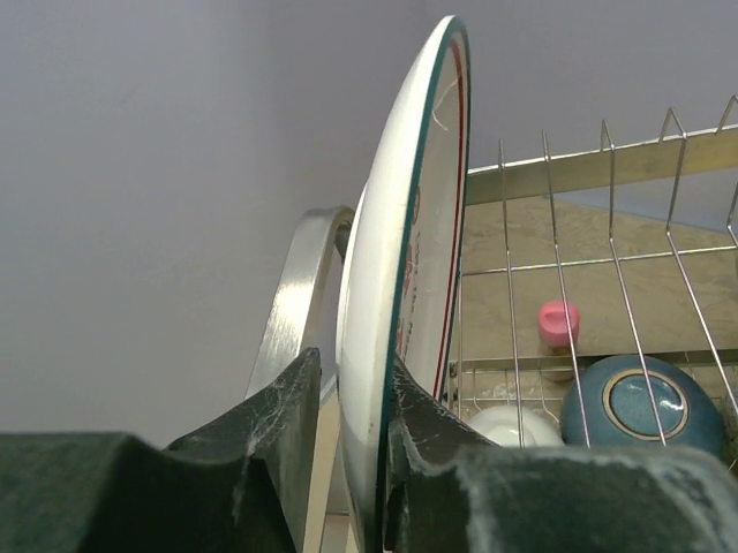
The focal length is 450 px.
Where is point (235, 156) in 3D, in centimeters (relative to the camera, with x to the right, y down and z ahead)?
(-14.8, -13.2, 47.6)

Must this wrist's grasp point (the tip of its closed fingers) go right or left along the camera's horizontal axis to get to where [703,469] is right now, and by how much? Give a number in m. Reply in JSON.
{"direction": "right", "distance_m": 0.032}

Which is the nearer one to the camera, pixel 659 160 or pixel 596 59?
pixel 659 160

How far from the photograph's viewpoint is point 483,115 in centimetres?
70.4

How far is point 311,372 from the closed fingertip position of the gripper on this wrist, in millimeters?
24

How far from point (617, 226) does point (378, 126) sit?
39.2 cm

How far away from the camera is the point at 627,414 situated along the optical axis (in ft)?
1.31

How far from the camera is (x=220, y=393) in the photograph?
549mm

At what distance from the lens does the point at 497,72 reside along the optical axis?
2.077 feet

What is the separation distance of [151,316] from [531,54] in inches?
22.17

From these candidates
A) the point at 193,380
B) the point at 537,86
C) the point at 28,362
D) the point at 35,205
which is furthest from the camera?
the point at 537,86

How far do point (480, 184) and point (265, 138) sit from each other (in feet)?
0.98

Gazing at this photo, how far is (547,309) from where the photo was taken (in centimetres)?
48.3

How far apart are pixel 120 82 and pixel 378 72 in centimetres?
33.7

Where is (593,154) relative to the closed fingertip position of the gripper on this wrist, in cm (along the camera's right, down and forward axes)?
(13.4, -9.7, 10.8)

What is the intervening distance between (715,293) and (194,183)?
636mm

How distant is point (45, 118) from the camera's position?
13.53 inches

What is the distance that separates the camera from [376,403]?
0.325 ft

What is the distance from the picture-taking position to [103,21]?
0.36 m

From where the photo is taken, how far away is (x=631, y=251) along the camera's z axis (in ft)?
2.11

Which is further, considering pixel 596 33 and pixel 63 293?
pixel 596 33

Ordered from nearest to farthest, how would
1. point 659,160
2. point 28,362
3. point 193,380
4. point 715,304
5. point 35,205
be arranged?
1. point 659,160
2. point 35,205
3. point 28,362
4. point 193,380
5. point 715,304

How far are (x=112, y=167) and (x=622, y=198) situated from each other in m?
0.68

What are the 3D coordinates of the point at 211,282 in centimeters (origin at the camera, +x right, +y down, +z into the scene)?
(-18.1, 0.3, 49.8)

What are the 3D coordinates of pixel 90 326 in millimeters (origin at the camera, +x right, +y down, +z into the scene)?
(-262, 43, 410)

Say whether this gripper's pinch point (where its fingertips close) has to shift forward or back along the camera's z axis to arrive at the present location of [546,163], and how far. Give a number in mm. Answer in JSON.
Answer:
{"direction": "forward", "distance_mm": 116}

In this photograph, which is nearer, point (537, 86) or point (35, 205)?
point (35, 205)
